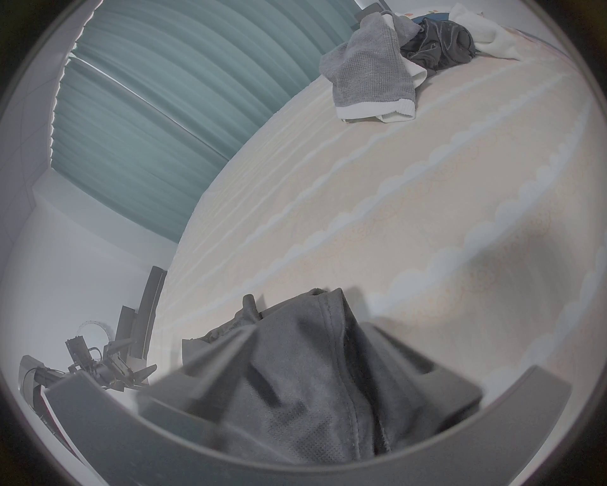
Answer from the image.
Let me know the depth of the point at (x=347, y=217).
14.5 cm
what is distance of the point at (x=413, y=326) to the camera
7.8 cm
Report the depth value at the point at (x=169, y=303).
52.4 cm
